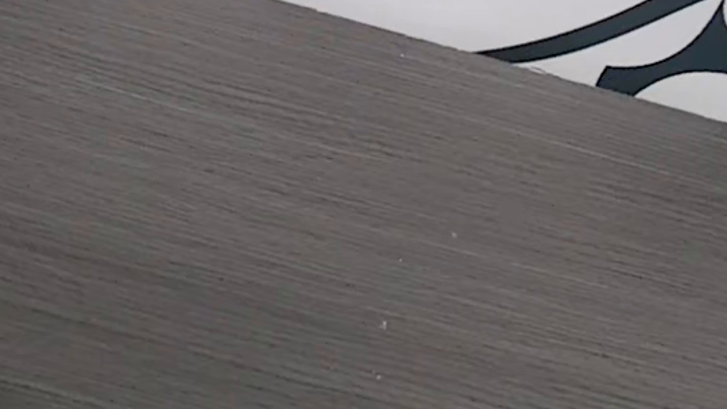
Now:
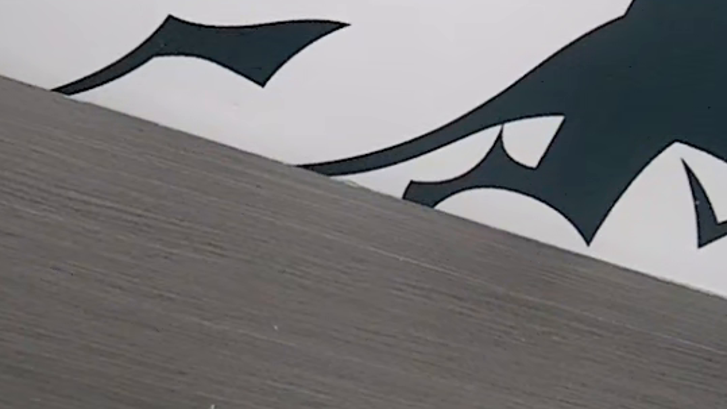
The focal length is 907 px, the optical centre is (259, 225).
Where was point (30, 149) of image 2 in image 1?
[178, 41]
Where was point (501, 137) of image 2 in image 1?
[722, 8]
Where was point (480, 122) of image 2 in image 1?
out of view
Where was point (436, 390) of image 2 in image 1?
[646, 307]
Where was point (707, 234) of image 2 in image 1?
out of view
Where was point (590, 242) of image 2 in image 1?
out of view
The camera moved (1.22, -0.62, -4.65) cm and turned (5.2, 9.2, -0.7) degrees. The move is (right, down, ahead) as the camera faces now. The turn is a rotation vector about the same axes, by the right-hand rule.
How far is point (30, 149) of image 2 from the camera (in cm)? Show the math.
In image 1: (178, 41)
Lens distortion: small, but non-square pixels can throw off triangulation
Depth by eye ≈ 47.6 cm
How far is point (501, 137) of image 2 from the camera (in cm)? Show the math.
In image 1: (722, 8)
Lens distortion: small, but non-square pixels can throw off triangulation
Depth by eye ≈ 51.9 cm
